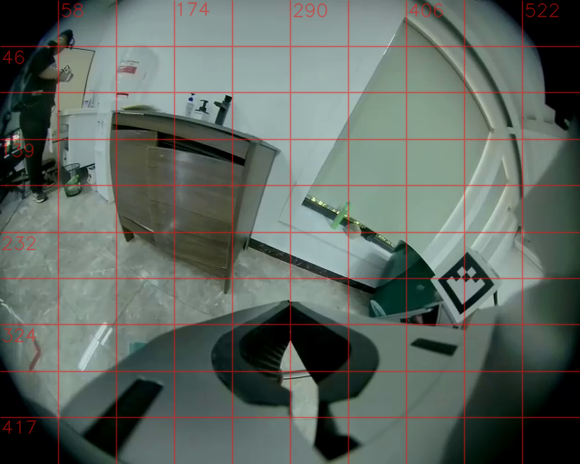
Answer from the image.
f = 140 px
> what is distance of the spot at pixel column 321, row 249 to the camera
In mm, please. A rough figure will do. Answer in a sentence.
The spot at pixel column 321, row 249 sits 1093 mm from the camera.
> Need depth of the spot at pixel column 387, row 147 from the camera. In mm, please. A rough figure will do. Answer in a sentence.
In this image, the depth of the spot at pixel column 387, row 147 is roughly 798 mm.
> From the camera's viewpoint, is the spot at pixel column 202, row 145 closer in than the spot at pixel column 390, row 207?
yes
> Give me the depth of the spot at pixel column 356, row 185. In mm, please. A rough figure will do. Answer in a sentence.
The depth of the spot at pixel column 356, row 185 is 977 mm.
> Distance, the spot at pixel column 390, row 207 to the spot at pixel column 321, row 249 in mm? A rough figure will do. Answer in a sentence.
A straight line from the spot at pixel column 390, row 207 to the spot at pixel column 321, row 249 would be 730 mm long.
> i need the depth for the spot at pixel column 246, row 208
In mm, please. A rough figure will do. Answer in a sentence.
The spot at pixel column 246, row 208 appears at a camera distance of 544 mm.
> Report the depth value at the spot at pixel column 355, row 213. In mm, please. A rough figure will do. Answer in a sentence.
The distance between the camera and the spot at pixel column 355, row 213 comes out to 1097 mm.
